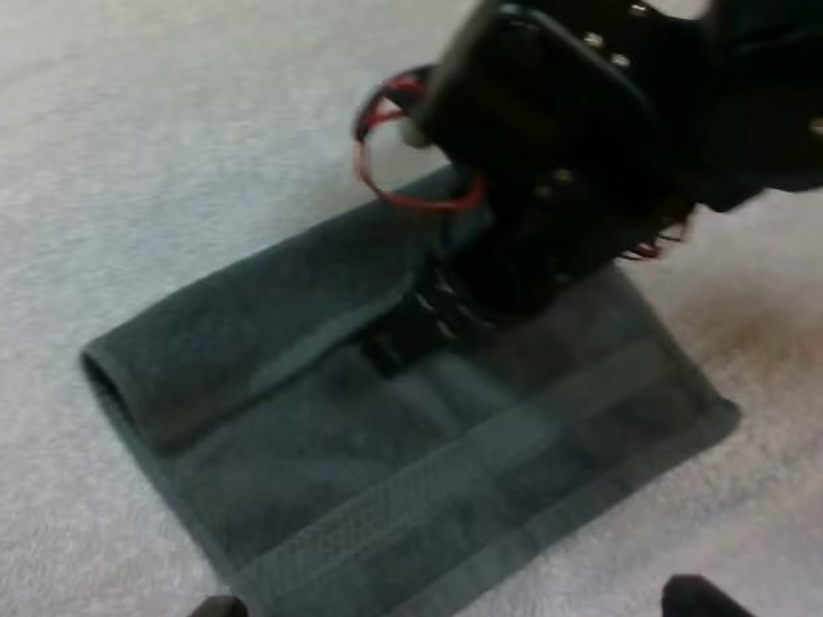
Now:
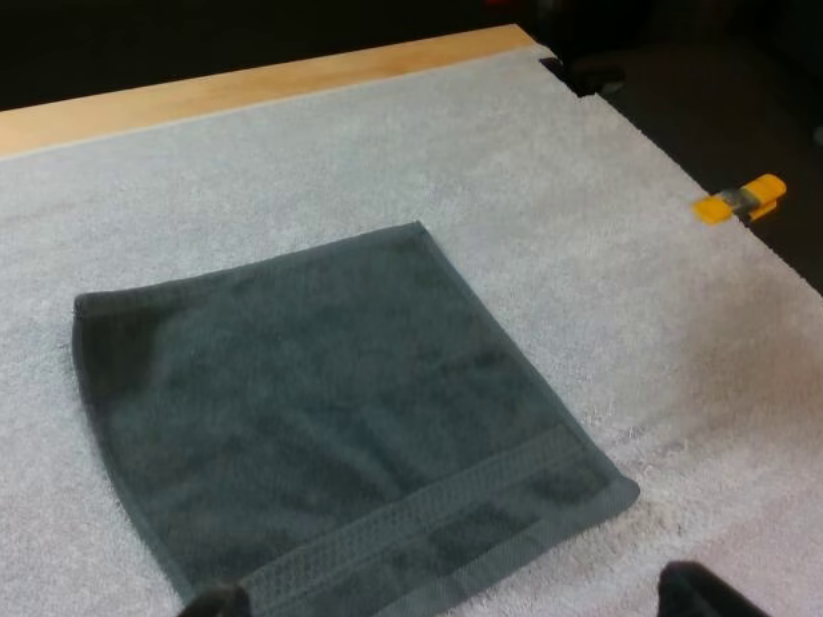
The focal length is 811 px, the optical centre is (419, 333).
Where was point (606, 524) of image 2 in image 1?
[700, 455]
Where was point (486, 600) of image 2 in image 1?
[563, 551]
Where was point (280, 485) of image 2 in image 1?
[321, 422]
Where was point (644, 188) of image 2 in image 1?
hidden
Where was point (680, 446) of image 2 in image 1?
[787, 355]
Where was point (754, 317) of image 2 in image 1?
out of view
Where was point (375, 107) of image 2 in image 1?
out of view
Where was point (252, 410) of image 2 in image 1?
[282, 328]
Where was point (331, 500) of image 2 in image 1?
[381, 439]
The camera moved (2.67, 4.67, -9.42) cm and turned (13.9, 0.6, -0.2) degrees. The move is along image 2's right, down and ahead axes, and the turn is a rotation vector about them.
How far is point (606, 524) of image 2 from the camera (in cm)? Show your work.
In image 1: (700, 455)
Lens distortion: small
With the camera's turn undone = (700, 455) rotated by (-13.9, -0.6, 0.2) degrees = (709, 668)
Parallax in y = 668 - 524 = 144 px
Pixels from centre = 668 - 333 = 335 px
Depth = (focal length × move down - pixels from centre × move ahead) / parallax = (811 × 4.67 - 335 × (-9.42)) / 144 = (3787.37 - (-3155.7)) / 144 = 6943.07 / 144 = 48.2 cm
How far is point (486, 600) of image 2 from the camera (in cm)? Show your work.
In image 1: (563, 551)
Lens distortion: small
With the camera's turn undone = (563, 551) rotated by (-13.9, -0.6, 0.2) degrees = (567, 781)
Parallax in y = 781 - 600 = 181 px
Pixels from centre = 781 - 333 = 448 px
Depth = (focal length × move down - pixels from centre × move ahead) / parallax = (811 × 4.67 - 448 × (-9.42)) / 181 = (3787.37 - (-4220.16)) / 181 = 8007.53 / 181 = 44.2 cm
